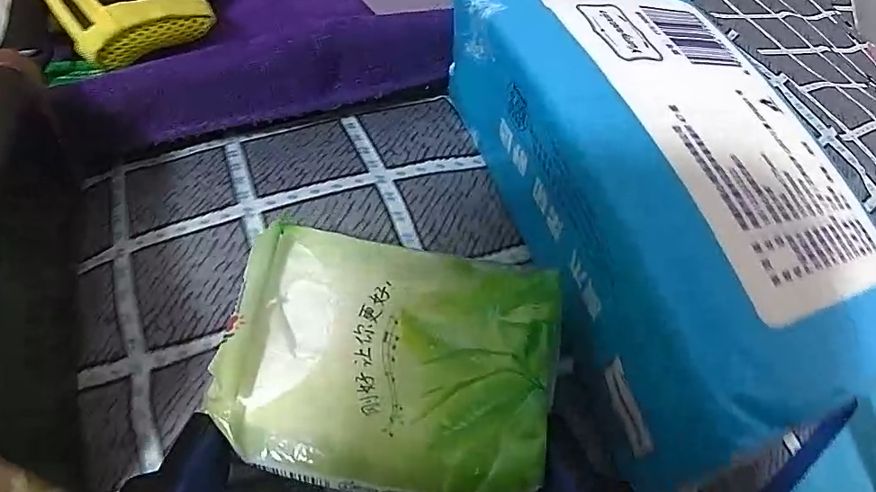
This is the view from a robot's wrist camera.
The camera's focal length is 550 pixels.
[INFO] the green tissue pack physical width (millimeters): 70
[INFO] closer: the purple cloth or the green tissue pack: green tissue pack
